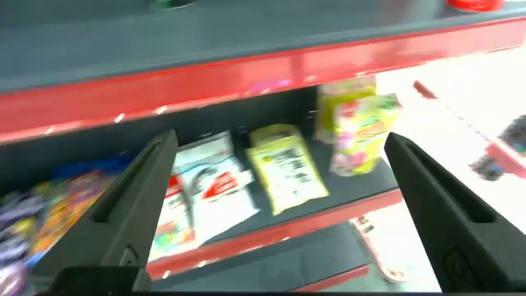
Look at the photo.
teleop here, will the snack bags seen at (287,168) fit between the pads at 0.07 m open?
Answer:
No
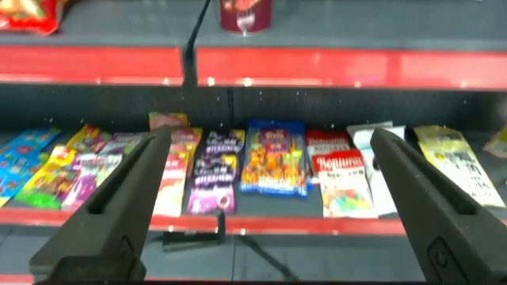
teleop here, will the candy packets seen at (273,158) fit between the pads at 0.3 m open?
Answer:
Yes
